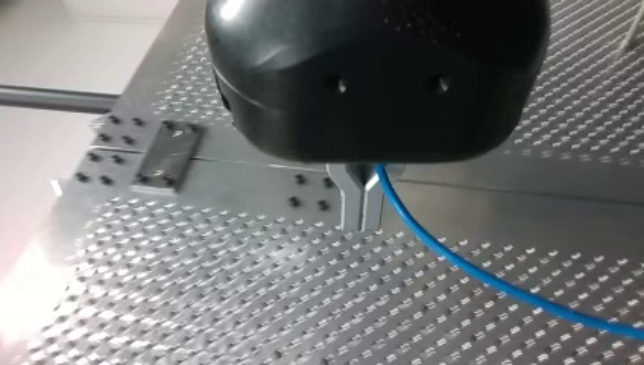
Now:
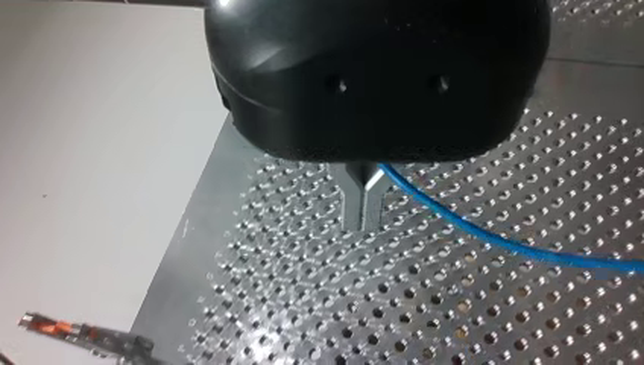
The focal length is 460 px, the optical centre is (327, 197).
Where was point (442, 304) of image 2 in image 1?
out of view
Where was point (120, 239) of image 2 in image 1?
out of view
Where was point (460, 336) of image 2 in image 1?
out of view
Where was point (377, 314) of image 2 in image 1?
out of view
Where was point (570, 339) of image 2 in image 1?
out of view
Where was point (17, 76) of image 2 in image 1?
out of view
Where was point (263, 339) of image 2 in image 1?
out of view
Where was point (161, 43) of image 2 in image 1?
out of view
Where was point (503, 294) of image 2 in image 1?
out of view
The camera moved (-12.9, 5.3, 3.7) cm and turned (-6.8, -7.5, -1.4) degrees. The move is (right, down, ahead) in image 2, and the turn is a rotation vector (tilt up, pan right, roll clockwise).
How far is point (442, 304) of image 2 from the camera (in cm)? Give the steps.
Same point in image 1: out of view, so can't triangulate
Depth ~ 34.5 cm
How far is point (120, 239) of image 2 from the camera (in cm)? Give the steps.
Same point in image 1: out of view, so can't triangulate
Depth ~ 44.5 cm
